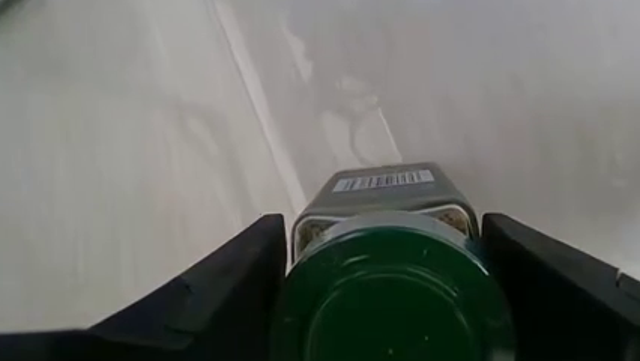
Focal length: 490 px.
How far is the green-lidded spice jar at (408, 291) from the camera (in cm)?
8.2
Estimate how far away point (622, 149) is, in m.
0.19
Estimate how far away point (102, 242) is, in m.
0.23
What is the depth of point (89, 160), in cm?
23.5
